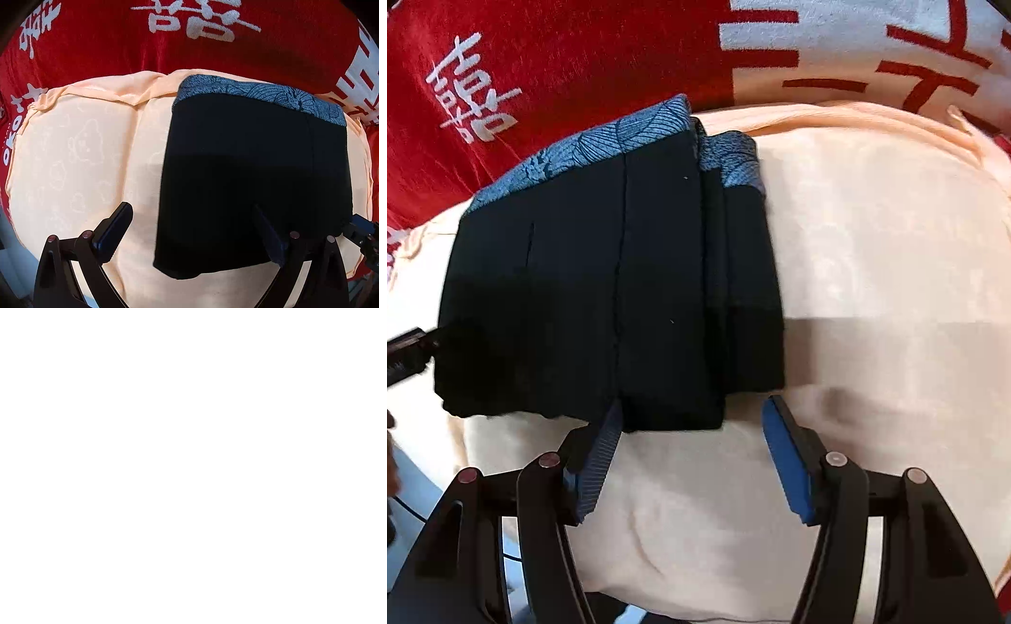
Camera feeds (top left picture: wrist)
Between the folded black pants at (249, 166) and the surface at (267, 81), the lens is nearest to the folded black pants at (249, 166).
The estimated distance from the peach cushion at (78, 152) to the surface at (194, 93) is 209 mm.
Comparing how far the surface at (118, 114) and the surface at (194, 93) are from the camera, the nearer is the surface at (194, 93).
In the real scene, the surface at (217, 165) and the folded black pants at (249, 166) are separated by 28 mm, point to point.
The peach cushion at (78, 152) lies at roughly 194 mm from the camera.
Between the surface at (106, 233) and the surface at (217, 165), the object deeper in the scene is the surface at (217, 165).
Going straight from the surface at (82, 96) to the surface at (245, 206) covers 323 mm.
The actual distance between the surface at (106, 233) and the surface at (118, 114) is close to 199 mm.
